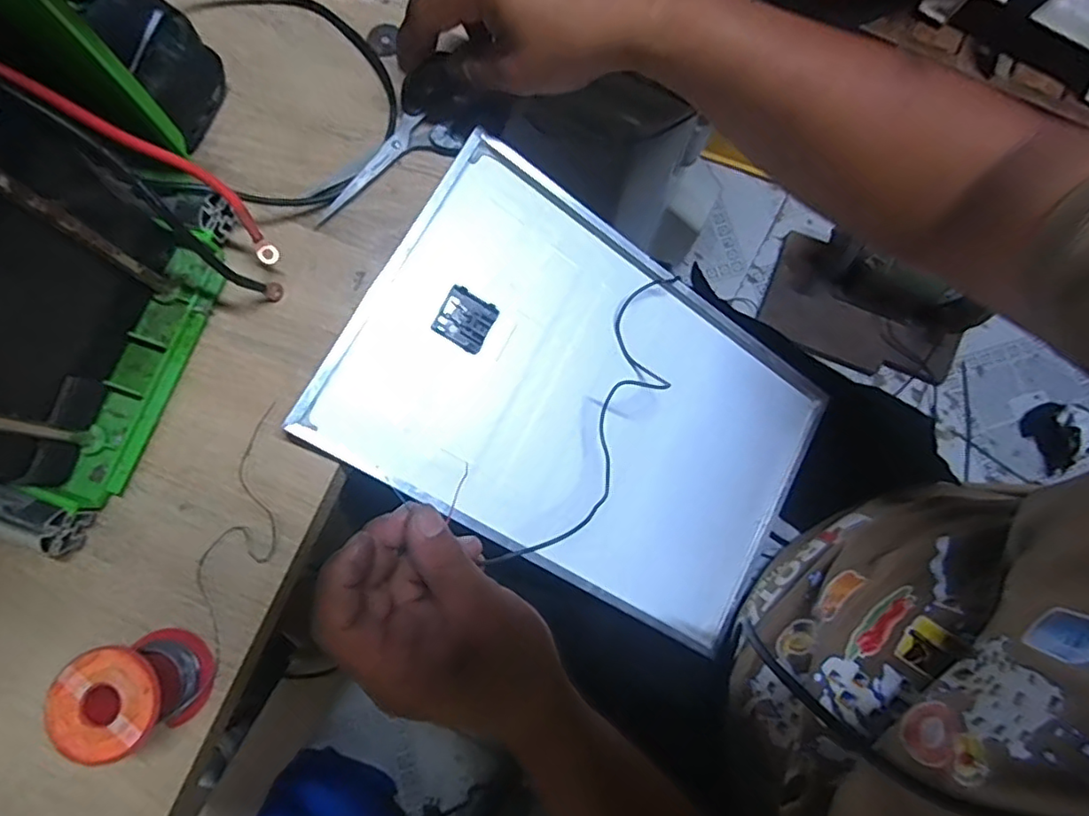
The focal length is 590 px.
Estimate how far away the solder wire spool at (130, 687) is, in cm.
31.1
